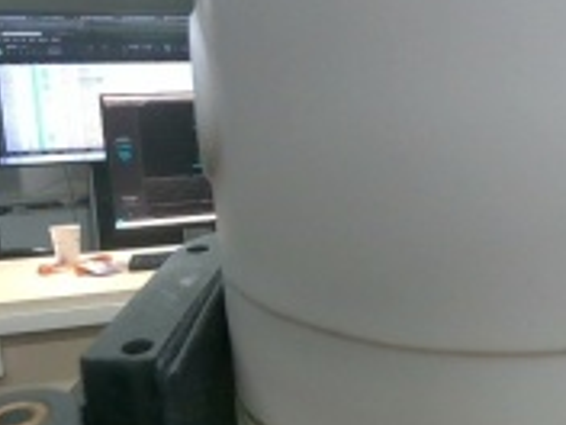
What's the z-distance of the point at x=114, y=130 from the camera (centimeters)?
Answer:
The point at x=114, y=130 sits about 169.5 centimeters away.
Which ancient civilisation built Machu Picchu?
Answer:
The Inca
which is nearer, the point at x=30, y=236 or the point at x=435, y=178
Answer:
Going with the point at x=435, y=178.
camera to the point at x=487, y=236 distance pls
Use centimeters.
Answer:
Close to 5.7 centimeters.
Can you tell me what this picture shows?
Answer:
A large, smooth, pale rounded object fills the right side beside a dark block with holes, with a desk and lit computer screens in the background.
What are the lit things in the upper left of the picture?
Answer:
Computer screens
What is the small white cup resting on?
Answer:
The cup is on the light-coloured desk.
What's the z-distance of the point at x=448, y=346 from the camera (centimeters)?
Answer:
Somewhere near 6.1 centimeters.
